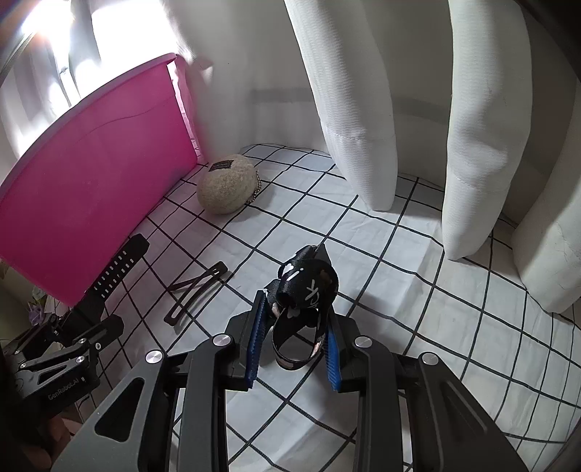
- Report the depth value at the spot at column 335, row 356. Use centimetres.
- About 7.4 cm.
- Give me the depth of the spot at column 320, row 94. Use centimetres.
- The camera is 14.1 cm from the spot at column 320, row 94.
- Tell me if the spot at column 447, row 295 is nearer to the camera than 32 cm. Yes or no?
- Yes.
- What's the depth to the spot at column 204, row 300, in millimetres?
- 167 mm.
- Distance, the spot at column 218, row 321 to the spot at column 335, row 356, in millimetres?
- approx 107 mm
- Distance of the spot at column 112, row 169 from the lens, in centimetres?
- Its depth is about 18.6 cm.
